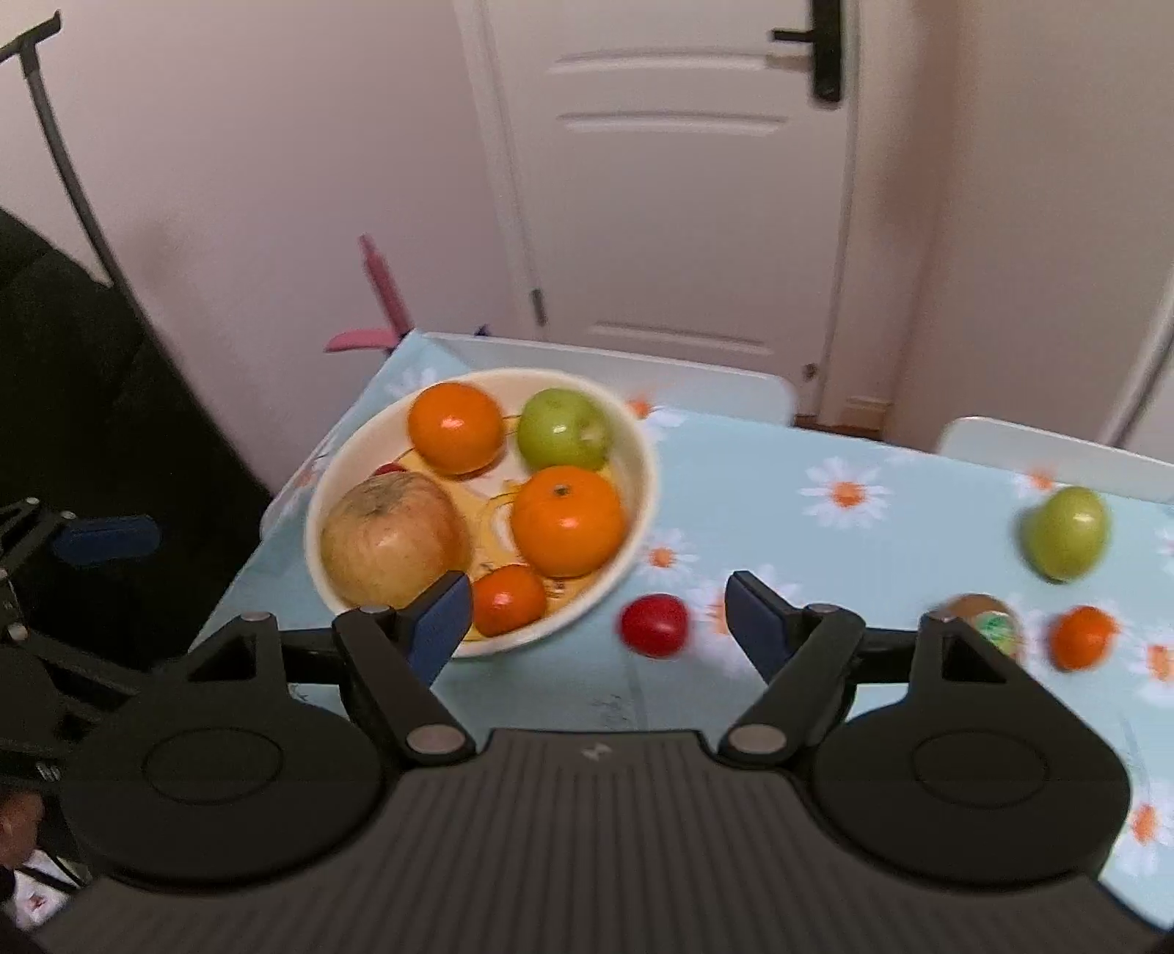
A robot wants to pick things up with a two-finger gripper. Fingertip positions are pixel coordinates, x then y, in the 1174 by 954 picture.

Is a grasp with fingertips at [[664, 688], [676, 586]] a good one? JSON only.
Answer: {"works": true}

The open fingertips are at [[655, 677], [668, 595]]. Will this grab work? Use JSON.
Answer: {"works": true}

